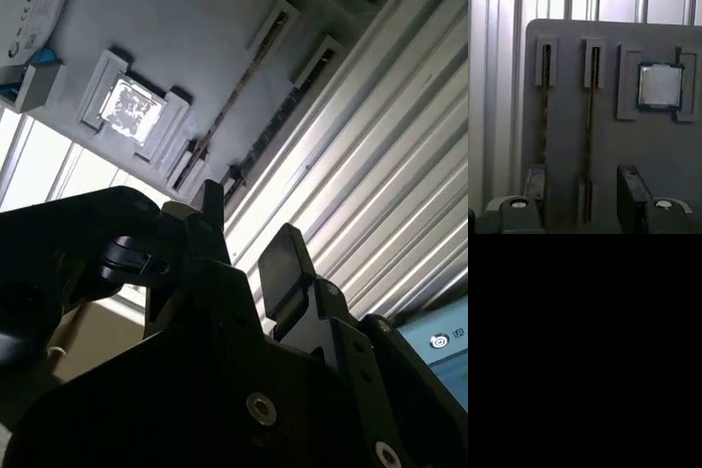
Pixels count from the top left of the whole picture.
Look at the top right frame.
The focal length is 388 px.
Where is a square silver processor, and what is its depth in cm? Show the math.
Location: (660, 86)
Edges: (658, 107), (661, 63)
Span in pixels = sqrt((661 - 658)^2 + (107 - 63)^2) = 44 px
Real span: about 3.4 cm
Depth = focal length * real span / span in pixels = 388 * 3.4 / 44 = 30.0 cm
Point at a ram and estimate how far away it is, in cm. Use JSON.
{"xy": [590, 116], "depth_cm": 30.4}
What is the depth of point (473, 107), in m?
0.314
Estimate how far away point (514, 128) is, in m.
0.316
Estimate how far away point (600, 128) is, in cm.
30.8
